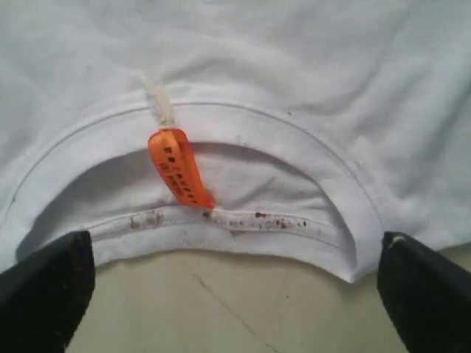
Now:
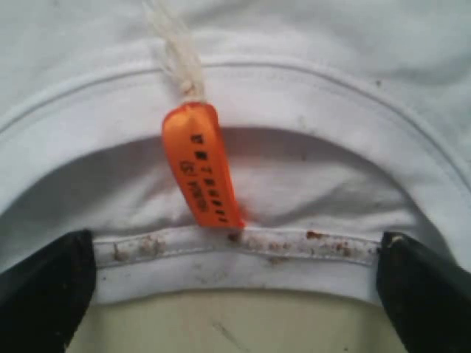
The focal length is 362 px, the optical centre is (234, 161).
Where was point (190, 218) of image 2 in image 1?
[172, 200]
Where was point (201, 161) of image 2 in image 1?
[172, 163]
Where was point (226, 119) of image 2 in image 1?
[192, 137]
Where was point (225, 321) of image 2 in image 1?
[200, 272]
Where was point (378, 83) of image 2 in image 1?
[289, 113]
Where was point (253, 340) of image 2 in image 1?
[220, 286]
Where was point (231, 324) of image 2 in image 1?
[204, 274]
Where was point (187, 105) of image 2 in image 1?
[162, 131]
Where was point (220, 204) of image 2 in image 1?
[189, 191]
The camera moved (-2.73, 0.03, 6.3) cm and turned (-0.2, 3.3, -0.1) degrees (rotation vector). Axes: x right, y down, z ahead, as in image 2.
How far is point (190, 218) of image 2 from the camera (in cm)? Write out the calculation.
Match in image 1: (172, 200)
Lens distortion: small
With the camera's turn undone = (172, 200) rotated by (0.2, -3.3, 0.1) degrees = (150, 199)
Disparity in x = 150 − 190 = -40 px
Pixels from centre = 150 − 234 = -84 px
Depth = (focal length × move right − pixels from centre × move ahead) / disparity = (362 × (-2.73) − (-84) × 6.3) / (-40) = (-988.26 − (-529.2)) / (-40) = -459.06 / (-40) = 11.5 cm
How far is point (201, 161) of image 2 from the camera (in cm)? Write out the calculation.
Match in image 1: (172, 163)
Lens distortion: small
With the camera's turn undone = (172, 163) rotated by (0.2, -3.3, 0.1) degrees = (150, 162)
Disparity in x = 150 − 201 = -51 px
Pixels from centre = 150 − 234 = -84 px
Depth = (focal length × move right − pixels from centre × move ahead) / disparity = (362 × (-2.73) − (-84) × 6.3) / (-51) = (-988.26 − (-529.2)) / (-51) = -459.06 / (-51) = 9.0 cm
